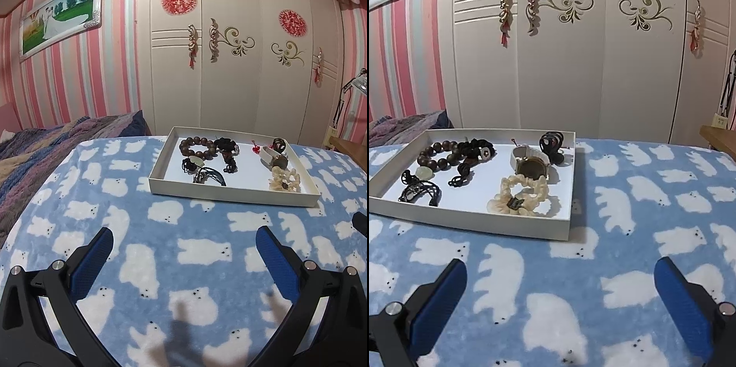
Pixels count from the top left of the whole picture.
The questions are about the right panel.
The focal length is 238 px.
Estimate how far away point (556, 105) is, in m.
1.13
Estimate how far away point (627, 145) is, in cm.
48.2
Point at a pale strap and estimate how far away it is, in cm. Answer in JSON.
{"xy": [529, 165], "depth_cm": 34.5}
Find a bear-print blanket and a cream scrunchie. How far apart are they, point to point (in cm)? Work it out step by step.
Bear-print blanket: at (620, 207), depth ≈ 32.8 cm
Cream scrunchie: at (521, 195), depth ≈ 32.4 cm
Offset across the image ≈ 13.8 cm
Depth offset = 32.8 - 32.4 = 0.4 cm
Distance = sqrt(offset across the image^2 + depth offset^2) = sqrt(13.8^2 + 0.4^2) = 13.8 cm
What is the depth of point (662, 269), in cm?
10.1
